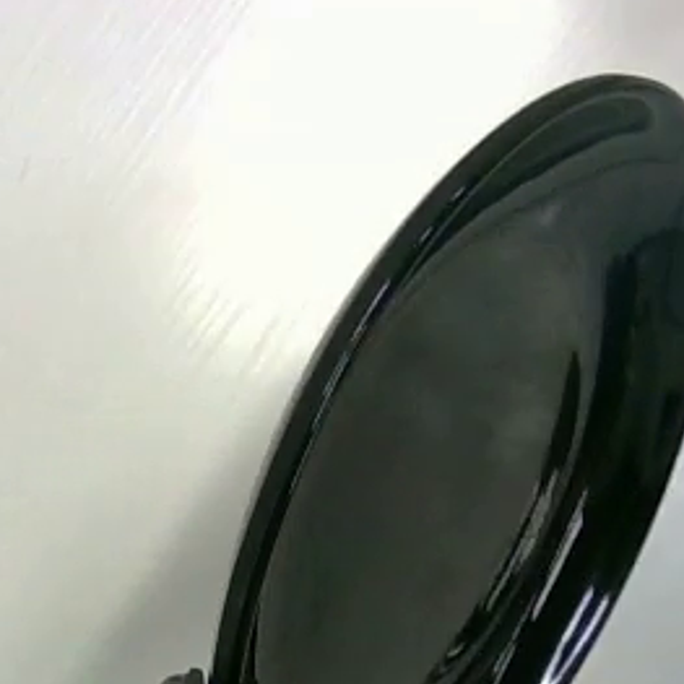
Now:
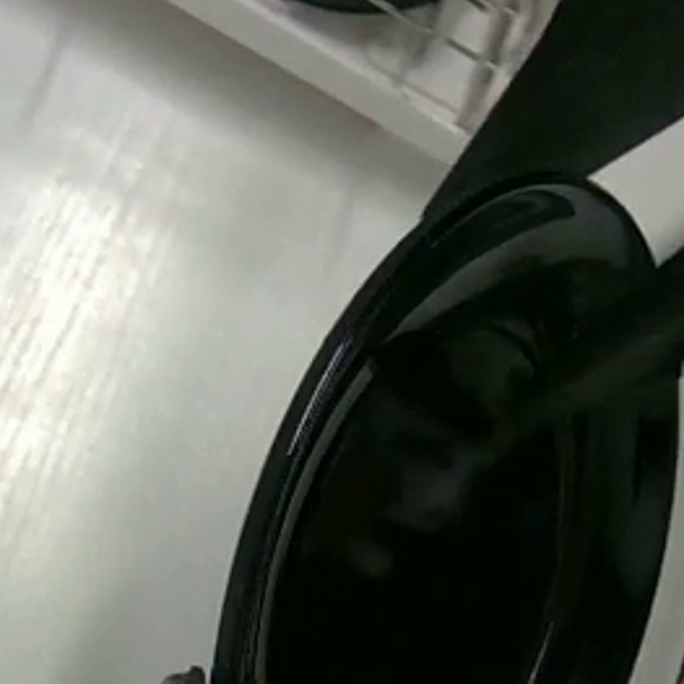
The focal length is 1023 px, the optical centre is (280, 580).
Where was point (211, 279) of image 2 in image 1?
[604, 44]
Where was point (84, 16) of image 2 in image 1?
out of view
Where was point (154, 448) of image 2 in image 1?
hidden
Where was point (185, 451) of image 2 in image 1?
hidden
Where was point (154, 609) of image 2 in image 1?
hidden
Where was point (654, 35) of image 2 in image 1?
moved
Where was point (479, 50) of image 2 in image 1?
out of view
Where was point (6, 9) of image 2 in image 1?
out of view
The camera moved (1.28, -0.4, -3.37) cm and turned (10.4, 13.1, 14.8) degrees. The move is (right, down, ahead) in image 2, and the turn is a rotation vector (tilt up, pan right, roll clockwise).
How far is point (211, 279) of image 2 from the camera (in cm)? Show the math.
Same point in image 1: (604, 44)
Lens distortion: too large to triangulate
Depth by eye ≈ 40.5 cm
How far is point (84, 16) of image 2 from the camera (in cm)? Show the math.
Same point in image 1: out of view, so can't triangulate
Depth by eye ≈ 39.5 cm
